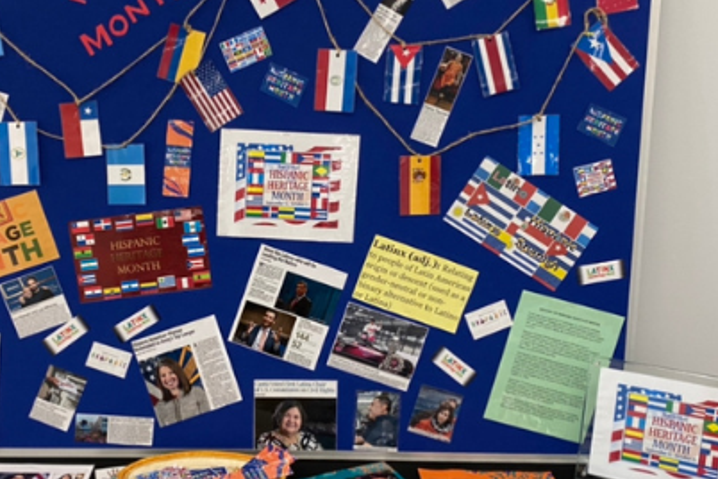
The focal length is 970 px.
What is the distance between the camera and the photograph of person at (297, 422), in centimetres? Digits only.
171.3
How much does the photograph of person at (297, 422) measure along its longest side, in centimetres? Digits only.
14.2
